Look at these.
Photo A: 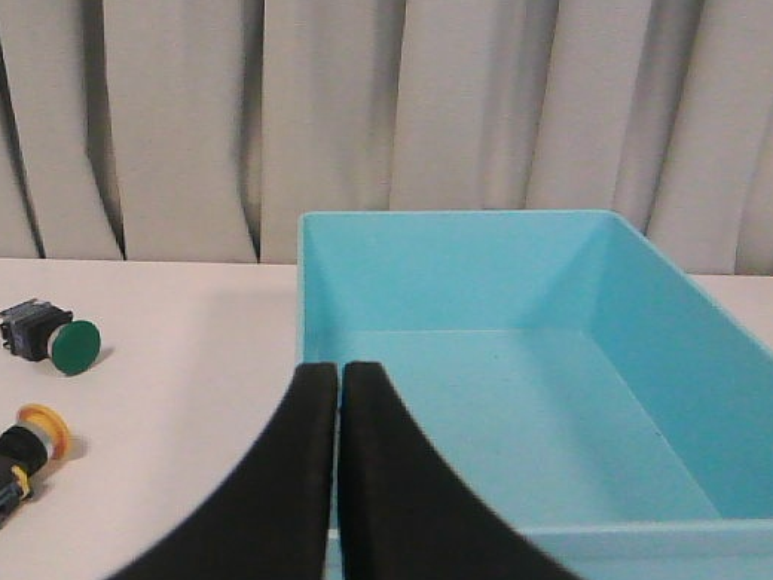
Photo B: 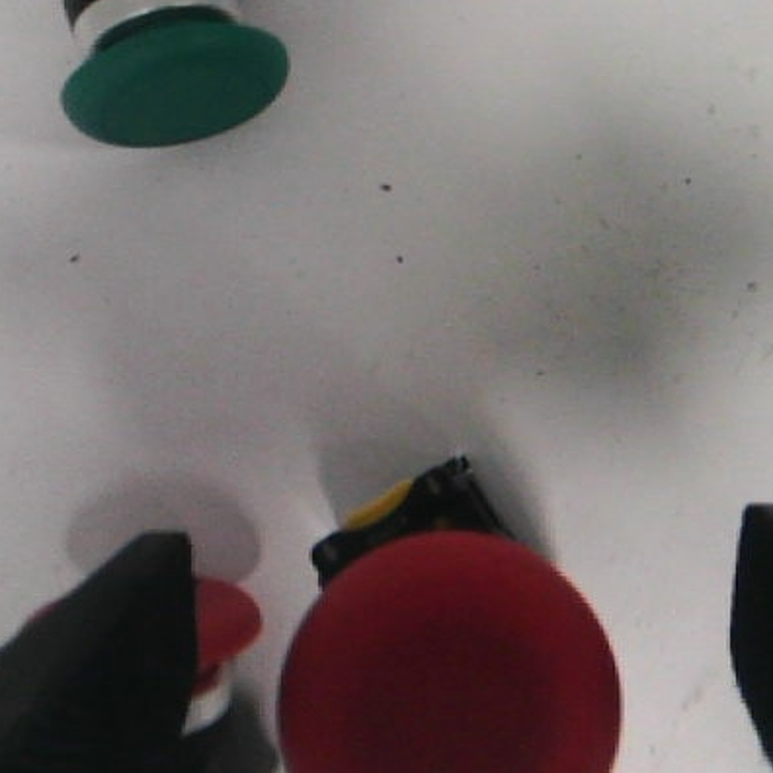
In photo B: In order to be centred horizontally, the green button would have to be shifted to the right.
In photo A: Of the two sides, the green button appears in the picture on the left.
